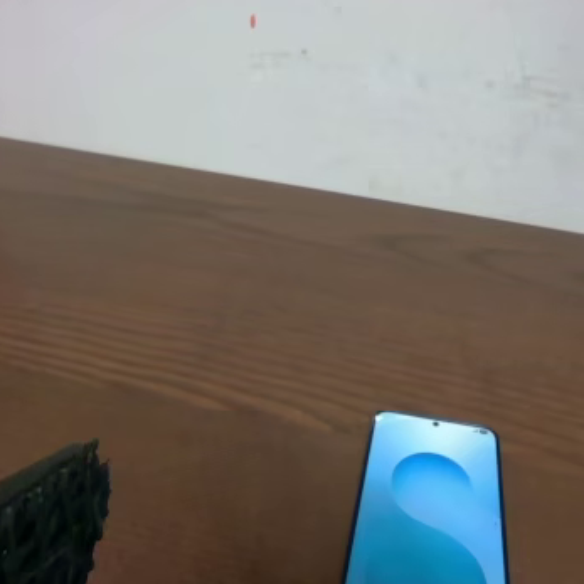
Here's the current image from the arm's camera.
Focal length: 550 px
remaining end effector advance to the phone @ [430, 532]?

4.4 inches

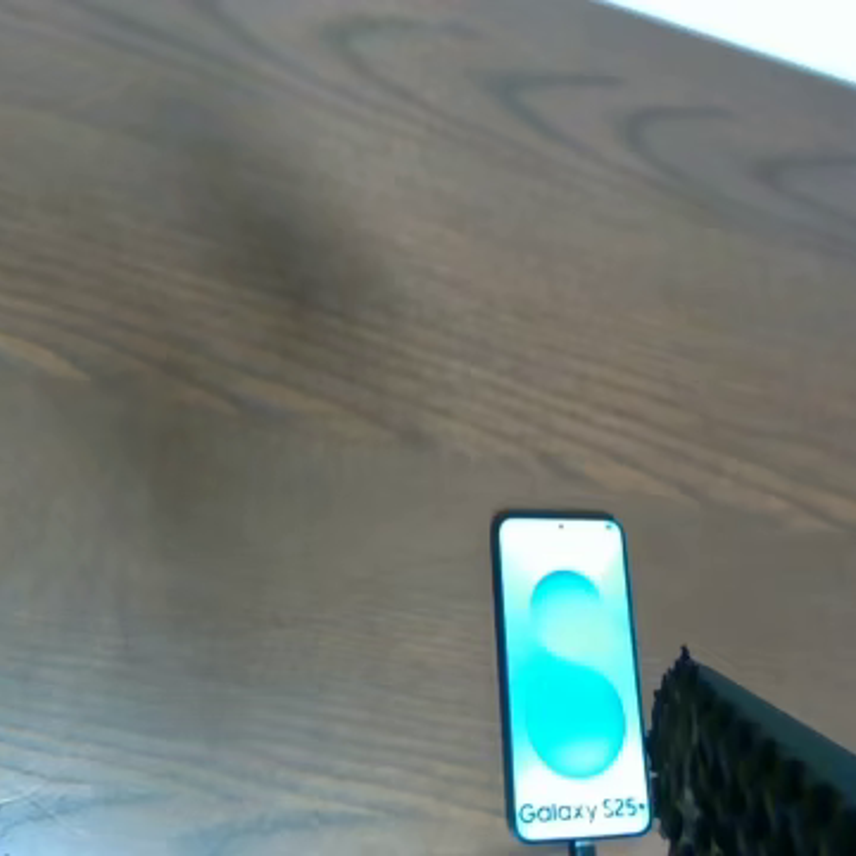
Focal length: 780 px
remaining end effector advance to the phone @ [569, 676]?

8.9 inches

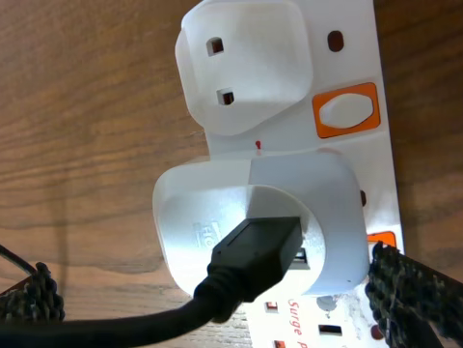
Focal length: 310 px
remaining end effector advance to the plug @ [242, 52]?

1.8 inches

